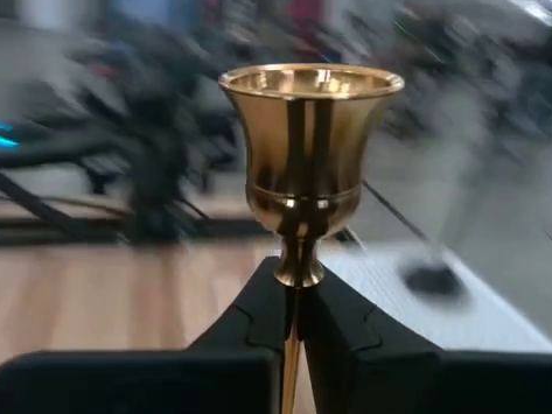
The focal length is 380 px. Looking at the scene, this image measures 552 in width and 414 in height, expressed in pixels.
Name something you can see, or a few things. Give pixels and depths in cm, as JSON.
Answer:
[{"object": "gold holder", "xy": [311, 151], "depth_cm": 7.5}]

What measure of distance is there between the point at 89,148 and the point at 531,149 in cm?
489.4

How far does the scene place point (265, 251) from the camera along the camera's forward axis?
0.711m

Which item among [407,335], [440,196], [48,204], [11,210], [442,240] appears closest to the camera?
[407,335]

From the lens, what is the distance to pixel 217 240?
71.5 centimetres

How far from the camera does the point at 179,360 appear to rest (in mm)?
36

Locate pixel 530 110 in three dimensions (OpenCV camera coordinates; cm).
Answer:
(257.7, -98.4, 400.7)

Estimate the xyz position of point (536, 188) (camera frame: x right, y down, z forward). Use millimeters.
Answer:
(2400, -172, 3644)

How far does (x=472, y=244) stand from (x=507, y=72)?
7.662 feet

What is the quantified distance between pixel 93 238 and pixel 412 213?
8.391ft

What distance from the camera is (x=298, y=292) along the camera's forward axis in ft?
0.288

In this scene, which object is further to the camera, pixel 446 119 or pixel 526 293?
pixel 446 119

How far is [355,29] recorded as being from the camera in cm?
419.5

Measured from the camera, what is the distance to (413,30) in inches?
159.20

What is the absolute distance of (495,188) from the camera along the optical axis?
3.512 m

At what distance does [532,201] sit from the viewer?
131.56 inches

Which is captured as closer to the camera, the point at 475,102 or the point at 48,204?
the point at 48,204

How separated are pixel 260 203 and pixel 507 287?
97.87 inches
